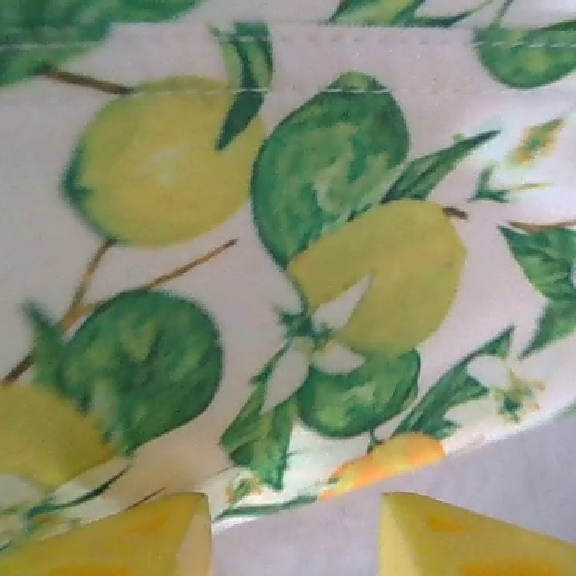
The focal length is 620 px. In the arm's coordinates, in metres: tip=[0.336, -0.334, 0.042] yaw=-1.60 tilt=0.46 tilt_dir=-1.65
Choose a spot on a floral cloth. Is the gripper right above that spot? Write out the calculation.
Floral cloth: pixel (264, 213)
Spot straight below the gripper: (279, 500)
Error right in the picture ≈ 0.000 m
Error up in the picture ≈ 0.048 m
Picture right, in the arm's axes = (cos(yaw), sin(yaw)) = (cos(-1.60), sin(-1.60)) = (-0.029, -1.000)
Picture up, in the arm's axes = (-sin(yaw), cos(yaw)) = (1.000, -0.029)
Move = error right × picture right + error up × picture up = 0.000 × (-0.029, -1.000) + 0.048 × (1.000, -0.029) = (0.048, -0.001) m
Goal = tip + move = (0.336, -0.334) + (0.048, -0.001) = (0.384, -0.335) m
Length of the move = √(0.048² + (-0.001)²) = 0.048 m
Lined up (within 0.02 m)? 0.048 ≥ 0.02, so no
